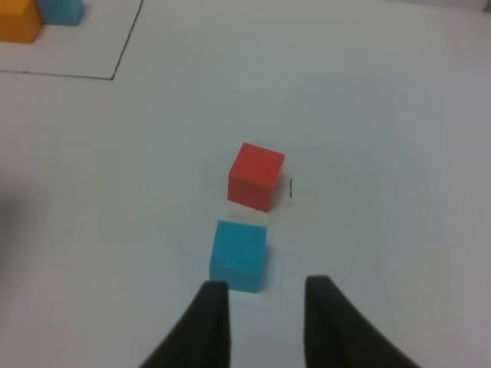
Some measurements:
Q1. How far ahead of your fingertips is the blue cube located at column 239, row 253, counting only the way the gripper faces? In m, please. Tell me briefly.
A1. 0.212m in the pointing direction.

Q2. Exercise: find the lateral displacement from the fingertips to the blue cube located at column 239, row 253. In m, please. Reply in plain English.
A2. 0.002m to the left to line up with the blue cube located at column 239, row 253.

